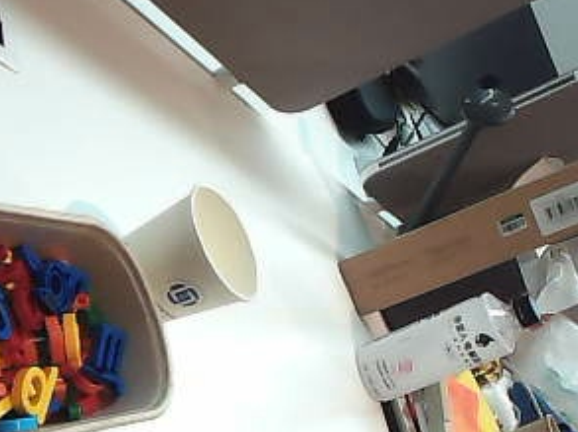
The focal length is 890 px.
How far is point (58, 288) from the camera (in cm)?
45.1
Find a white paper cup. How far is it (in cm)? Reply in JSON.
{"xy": [194, 253], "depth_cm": 50.2}
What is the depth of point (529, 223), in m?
0.943
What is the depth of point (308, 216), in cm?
98.2
